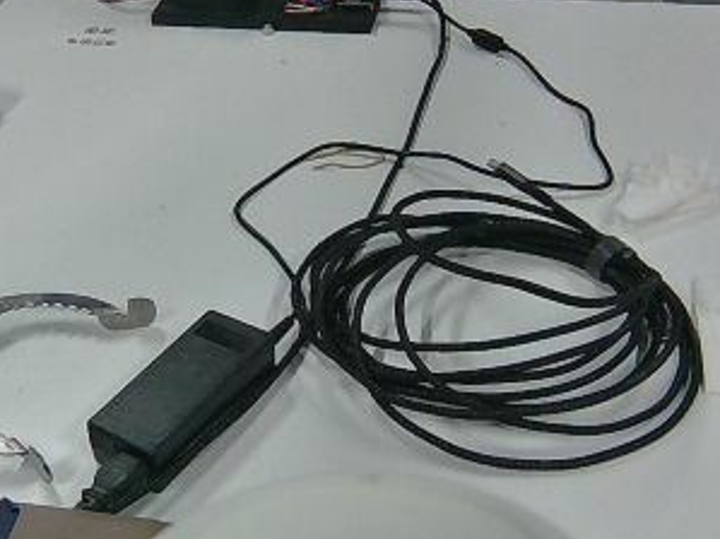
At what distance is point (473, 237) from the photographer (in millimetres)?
711

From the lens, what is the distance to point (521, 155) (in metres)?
0.810

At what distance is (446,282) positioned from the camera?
687 mm

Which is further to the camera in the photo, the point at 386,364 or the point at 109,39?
the point at 109,39

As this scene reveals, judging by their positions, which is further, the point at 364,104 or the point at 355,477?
the point at 364,104

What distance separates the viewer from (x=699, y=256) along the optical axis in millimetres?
710

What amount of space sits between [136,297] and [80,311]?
0.115 feet

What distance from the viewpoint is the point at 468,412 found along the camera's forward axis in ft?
1.937

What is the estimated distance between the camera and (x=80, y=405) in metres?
0.607

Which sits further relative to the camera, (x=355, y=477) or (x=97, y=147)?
(x=97, y=147)

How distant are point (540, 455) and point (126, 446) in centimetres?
20.9

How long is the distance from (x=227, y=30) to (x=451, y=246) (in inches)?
14.74

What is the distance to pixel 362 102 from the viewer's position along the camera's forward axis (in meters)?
0.874

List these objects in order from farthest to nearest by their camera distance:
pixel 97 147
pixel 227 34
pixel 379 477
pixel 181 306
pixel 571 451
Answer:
pixel 227 34, pixel 97 147, pixel 181 306, pixel 571 451, pixel 379 477

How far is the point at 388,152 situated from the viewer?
2.672 ft

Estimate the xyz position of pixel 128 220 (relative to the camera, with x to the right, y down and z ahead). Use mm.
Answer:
(-157, -34, 750)

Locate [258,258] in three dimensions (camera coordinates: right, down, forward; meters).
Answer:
(-0.065, -0.007, 0.716)

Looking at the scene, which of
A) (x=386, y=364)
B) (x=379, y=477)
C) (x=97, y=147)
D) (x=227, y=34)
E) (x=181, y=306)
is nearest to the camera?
(x=379, y=477)

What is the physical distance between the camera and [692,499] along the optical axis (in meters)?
0.556

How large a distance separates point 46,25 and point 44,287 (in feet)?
1.300

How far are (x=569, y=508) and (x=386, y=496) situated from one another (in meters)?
0.434

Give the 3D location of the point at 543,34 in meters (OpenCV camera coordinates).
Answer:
(0.153, -0.197, 0.959)

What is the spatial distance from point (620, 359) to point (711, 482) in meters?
0.084
